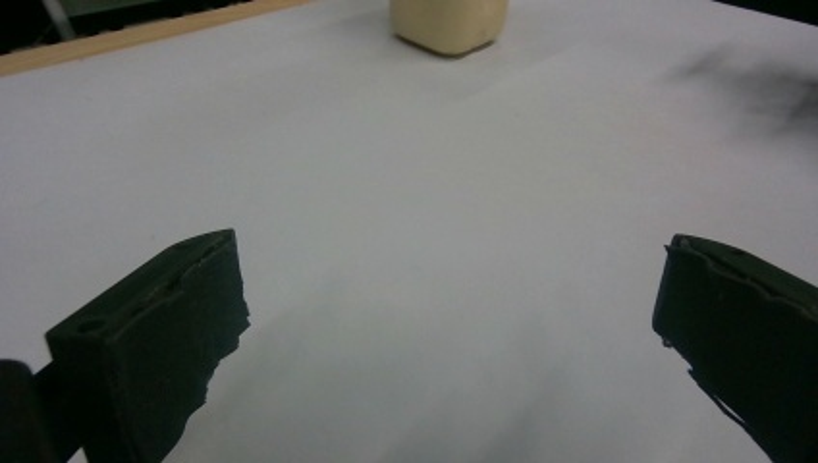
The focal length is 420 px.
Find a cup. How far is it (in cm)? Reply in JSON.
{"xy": [448, 24], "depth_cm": 32.8}
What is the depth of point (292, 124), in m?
0.270
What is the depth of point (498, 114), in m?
0.292
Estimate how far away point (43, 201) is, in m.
0.209
